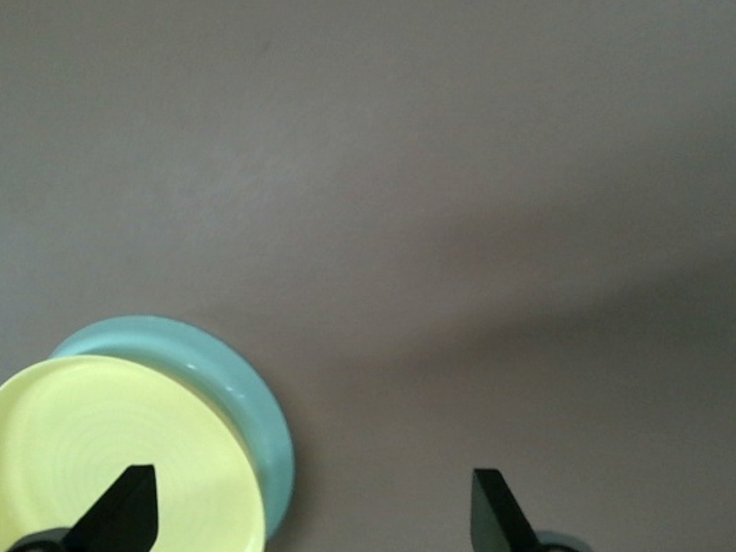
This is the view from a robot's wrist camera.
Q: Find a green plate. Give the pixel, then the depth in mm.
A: (251, 397), 306 mm
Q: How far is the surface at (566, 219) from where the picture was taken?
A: ~283 mm
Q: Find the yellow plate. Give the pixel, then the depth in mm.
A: (98, 430), 304 mm
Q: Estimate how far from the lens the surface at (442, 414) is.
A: ~311 mm
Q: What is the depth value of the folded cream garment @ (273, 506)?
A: The camera can't see the folded cream garment from here.
